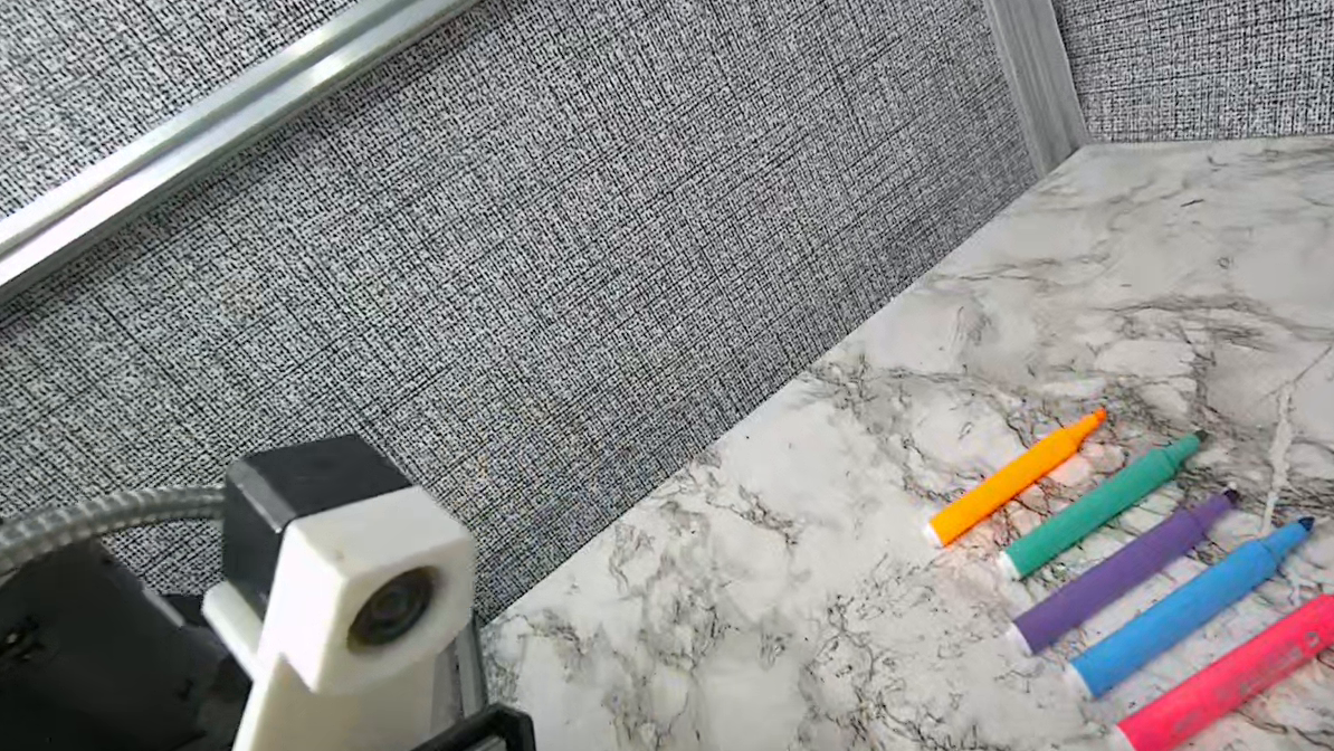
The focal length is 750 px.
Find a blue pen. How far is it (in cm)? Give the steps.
Pixel: (1251, 566)
Endpoints: (1073, 687), (1313, 523)
Size in the image = √((1313 - 1073)² + (687 - 523)²) = 291 px
Actual size ≈ 12.1 cm
Depth = focal length × actual size / size in the image = 750 × 12.1 / 291 = 31.2 cm
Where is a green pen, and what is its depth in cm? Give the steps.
Pixel: (1154, 468)
Endpoints: (1004, 570), (1205, 435)
Size in the image = √((1205 - 1004)² + (570 - 435)²) = 242 px
Actual size ≈ 12.1 cm
Depth = focal length × actual size / size in the image = 750 × 12.1 / 242 = 37.5 cm
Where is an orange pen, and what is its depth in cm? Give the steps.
Pixel: (1065, 440)
Endpoints: (933, 537), (1105, 411)
Size in the image = √((1105 - 933)² + (537 - 411)²) = 213 px
Actual size ≈ 12.0 cm
Depth = focal length × actual size / size in the image = 750 × 12.0 / 213 = 42.3 cm
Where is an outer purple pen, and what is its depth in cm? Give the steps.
Pixel: (1102, 585)
Endpoints: (1015, 643), (1238, 495)
Size in the image = √((1238 - 1015)² + (643 - 495)²) = 268 px
Actual size ≈ 12.0 cm
Depth = focal length × actual size / size in the image = 750 × 12.0 / 268 = 33.6 cm
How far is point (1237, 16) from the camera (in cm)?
59.4
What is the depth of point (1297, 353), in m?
0.397
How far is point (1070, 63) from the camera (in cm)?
75.5
